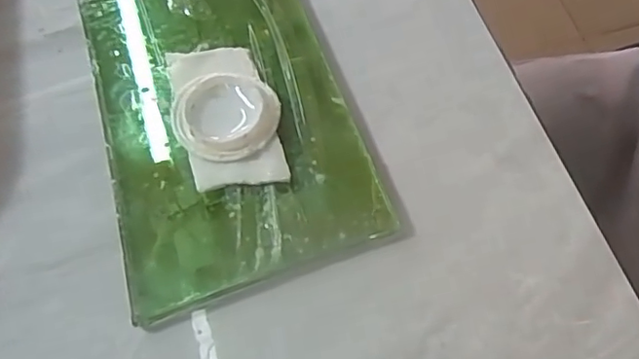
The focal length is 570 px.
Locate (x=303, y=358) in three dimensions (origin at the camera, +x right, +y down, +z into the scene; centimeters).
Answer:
(-0.4, 4.4, 14.1)

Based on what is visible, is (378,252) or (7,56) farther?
(7,56)

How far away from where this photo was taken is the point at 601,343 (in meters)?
0.137

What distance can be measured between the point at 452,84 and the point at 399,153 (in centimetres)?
3.0

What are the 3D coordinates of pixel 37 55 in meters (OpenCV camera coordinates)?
(-0.085, -0.038, 0.184)

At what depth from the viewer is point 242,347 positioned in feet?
0.468

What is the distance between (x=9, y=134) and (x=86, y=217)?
0.037 m

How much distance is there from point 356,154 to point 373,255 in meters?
0.029

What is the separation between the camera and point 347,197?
0.153 meters

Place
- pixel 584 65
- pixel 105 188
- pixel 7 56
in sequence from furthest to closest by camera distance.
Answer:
pixel 584 65 → pixel 7 56 → pixel 105 188

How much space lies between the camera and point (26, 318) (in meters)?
0.149

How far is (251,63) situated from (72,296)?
78 mm

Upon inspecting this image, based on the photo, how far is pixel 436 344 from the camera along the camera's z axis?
0.457 ft

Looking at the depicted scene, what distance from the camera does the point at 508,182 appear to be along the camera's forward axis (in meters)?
0.157

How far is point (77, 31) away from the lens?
18.8 centimetres

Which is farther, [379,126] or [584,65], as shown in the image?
[584,65]

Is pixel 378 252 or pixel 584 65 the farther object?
pixel 584 65

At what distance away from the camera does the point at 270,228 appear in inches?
5.90

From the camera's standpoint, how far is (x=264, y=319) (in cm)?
14.5

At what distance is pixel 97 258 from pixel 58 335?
0.020m

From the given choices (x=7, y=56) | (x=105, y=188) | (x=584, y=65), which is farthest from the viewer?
(x=584, y=65)

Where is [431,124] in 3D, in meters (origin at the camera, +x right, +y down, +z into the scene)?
(0.033, -0.016, 0.167)
